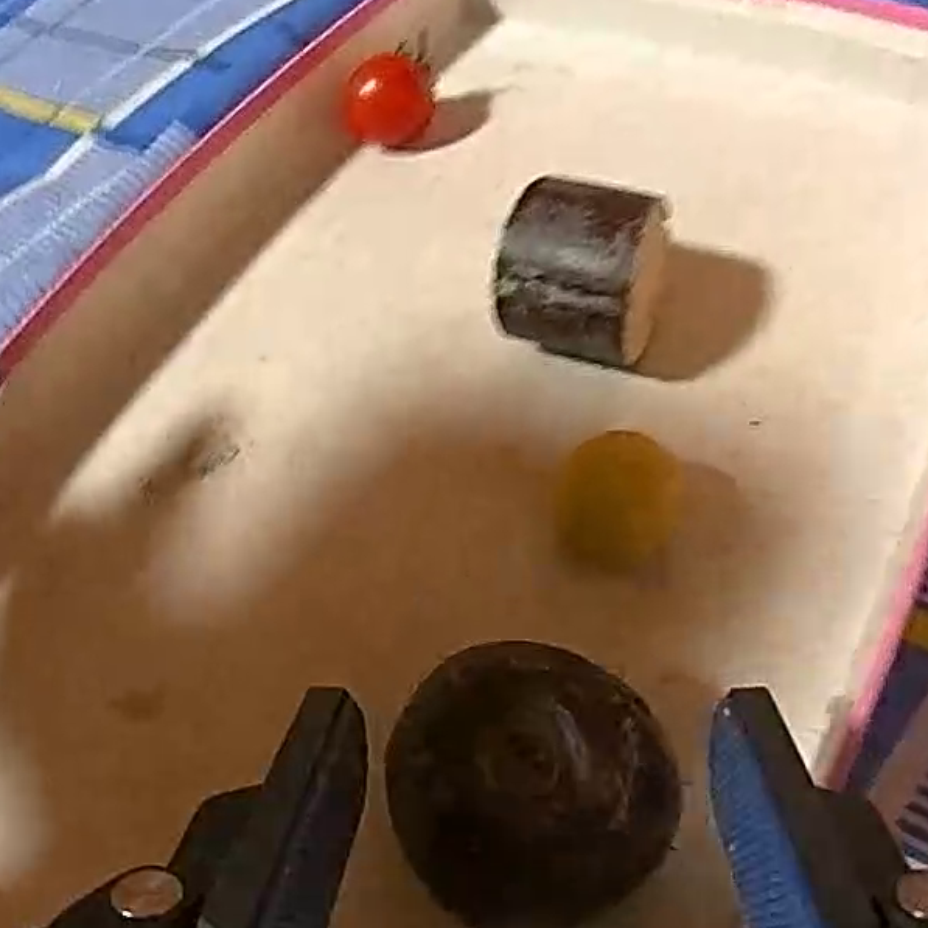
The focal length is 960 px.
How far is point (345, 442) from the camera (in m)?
0.198
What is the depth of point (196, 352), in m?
0.220
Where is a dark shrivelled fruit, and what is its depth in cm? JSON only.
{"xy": [535, 791], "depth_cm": 12.5}
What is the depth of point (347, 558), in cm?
18.1
